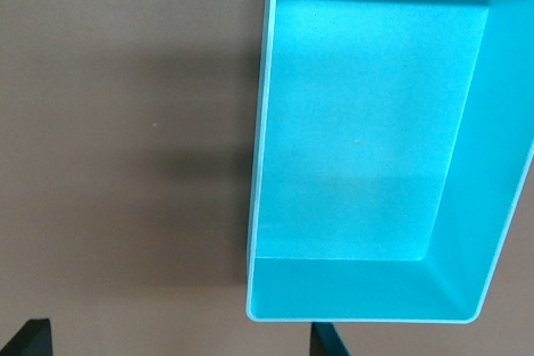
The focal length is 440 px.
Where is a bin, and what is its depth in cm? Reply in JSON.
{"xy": [518, 126], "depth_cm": 39.2}
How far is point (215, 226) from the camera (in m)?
0.515
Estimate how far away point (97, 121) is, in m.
0.463
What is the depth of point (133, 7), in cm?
42.1
